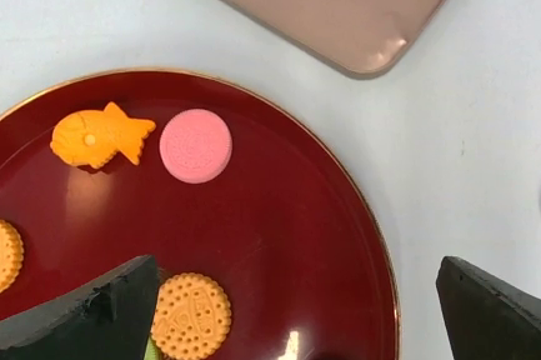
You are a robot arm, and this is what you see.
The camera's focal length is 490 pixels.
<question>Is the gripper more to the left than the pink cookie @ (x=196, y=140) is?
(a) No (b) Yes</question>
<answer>a</answer>
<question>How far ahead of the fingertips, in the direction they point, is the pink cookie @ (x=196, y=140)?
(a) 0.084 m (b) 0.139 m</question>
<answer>b</answer>
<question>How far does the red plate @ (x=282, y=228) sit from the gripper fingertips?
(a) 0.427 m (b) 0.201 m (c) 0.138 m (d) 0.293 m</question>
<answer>c</answer>
